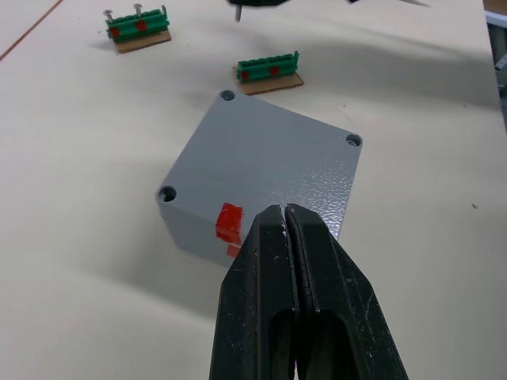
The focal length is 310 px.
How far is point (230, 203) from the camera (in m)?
0.127
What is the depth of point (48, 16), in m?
0.268
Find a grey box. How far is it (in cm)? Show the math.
Position in the image: (257, 171)
Opposite edges: (177, 160), (343, 219)
Size in pixels = sqrt((343 - 177)^2 + (219 - 160)^2) = 176 px
Actual size: about 7.3 cm
Distance from the camera = focal length * actual size / size in pixels = 310 * 7.3 / 176 = 12.9 cm
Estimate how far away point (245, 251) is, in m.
0.073
